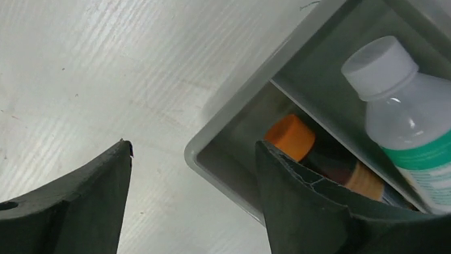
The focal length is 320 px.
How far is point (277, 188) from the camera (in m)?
0.11
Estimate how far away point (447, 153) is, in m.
0.14
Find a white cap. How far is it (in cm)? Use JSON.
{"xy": [379, 68], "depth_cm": 14.5}
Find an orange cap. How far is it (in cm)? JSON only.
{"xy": [290, 138], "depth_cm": 17.0}
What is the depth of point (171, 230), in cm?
25.8
